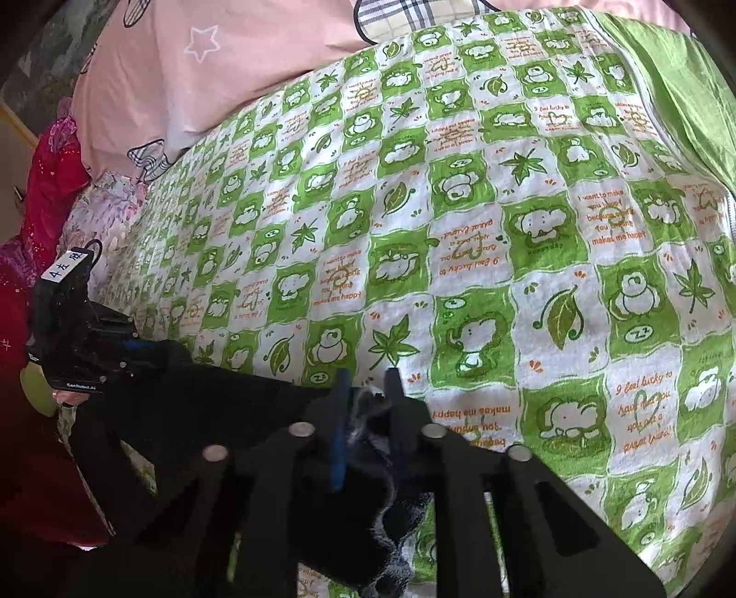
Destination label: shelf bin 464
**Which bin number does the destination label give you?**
bin 464

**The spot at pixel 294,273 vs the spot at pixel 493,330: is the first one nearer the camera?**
no

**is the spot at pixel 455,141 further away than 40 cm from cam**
no

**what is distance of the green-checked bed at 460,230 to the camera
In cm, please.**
about 14.4 cm

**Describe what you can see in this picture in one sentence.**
A gripper is at a piece of black fabric on a bed covered with a green and white checked sheet printed with animals and leaves, with another black gripper device at the left and pink bedding at the top.

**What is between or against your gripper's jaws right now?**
dark fabric with a greyish edge

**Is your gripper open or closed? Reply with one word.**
Closed

